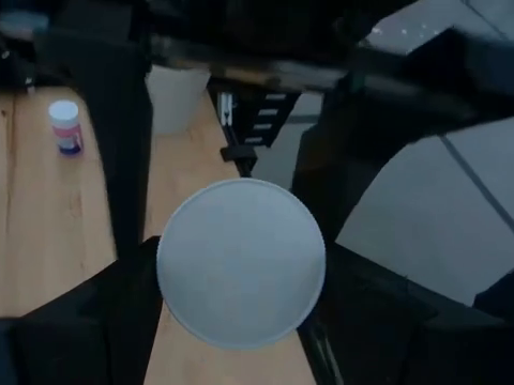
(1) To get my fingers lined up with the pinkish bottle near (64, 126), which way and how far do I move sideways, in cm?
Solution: left 20.7 cm
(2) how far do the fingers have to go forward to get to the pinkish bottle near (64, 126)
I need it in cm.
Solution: 37.7 cm
